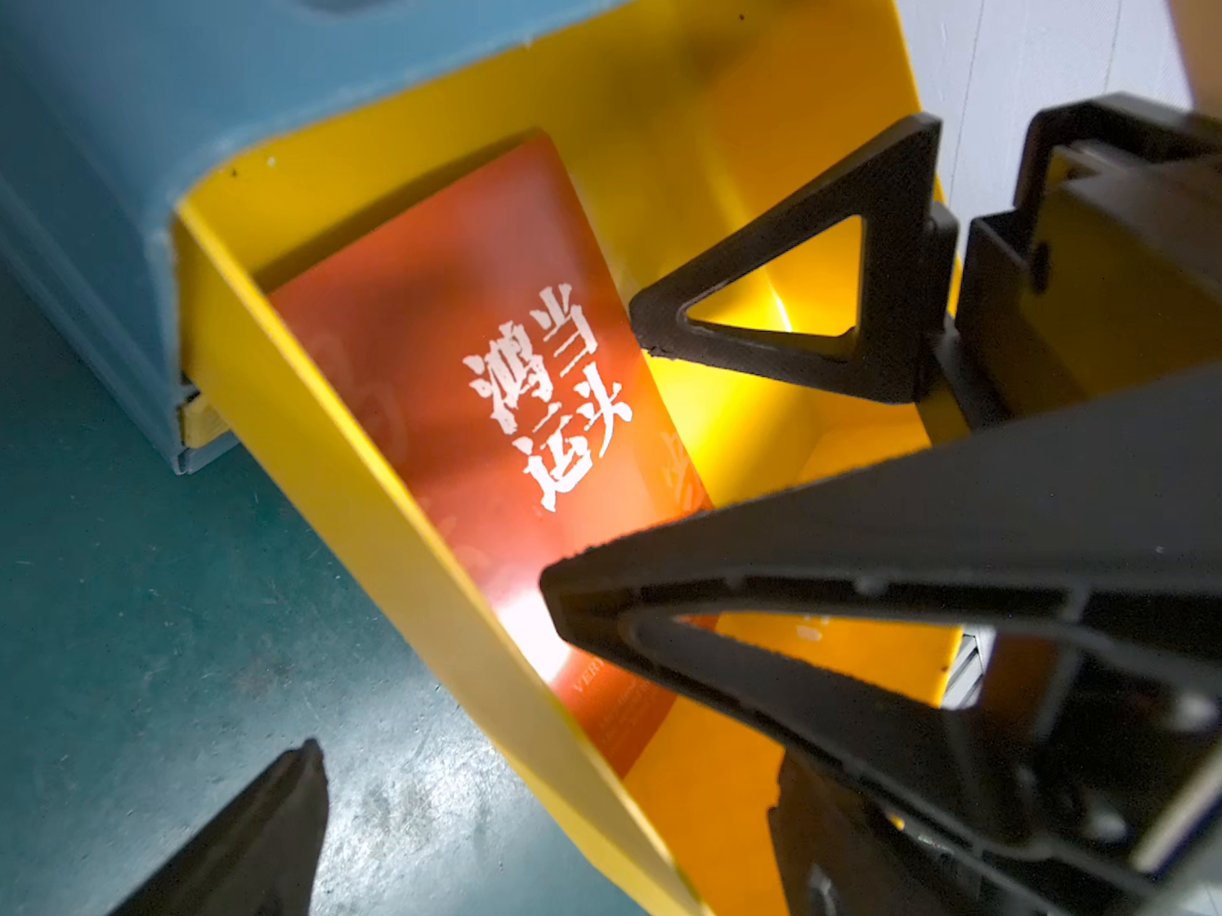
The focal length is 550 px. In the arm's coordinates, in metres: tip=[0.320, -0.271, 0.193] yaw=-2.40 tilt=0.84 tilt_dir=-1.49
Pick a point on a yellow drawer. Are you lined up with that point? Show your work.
Yellow drawer: pixel (700, 104)
Spot straight below the gripper: (321, 662)
Gap right in the picture ≈ 0.083 m
Gap up in the picture ≈ 0.191 m
Picture right, in the arm's axes = (cos(yaw), sin(yaw)) = (cos(-2.40), sin(-2.40)) = (-0.737, -0.675)
Picture up, in the arm's axes = (-sin(yaw), cos(yaw)) = (0.675, -0.737)
Move = gap right × picture right + gap up × picture up = 0.083 × (-0.737, -0.675) + 0.191 × (0.675, -0.737) = (0.068, -0.197) m
Target = tip + move = (0.320, -0.271) + (0.068, -0.197) = (0.388, -0.468) m
Length of the move = √(0.068² + (-0.197)²) = 0.208 m
Lined up (within 0.02 m)? 0.208 ≥ 0.02, so no
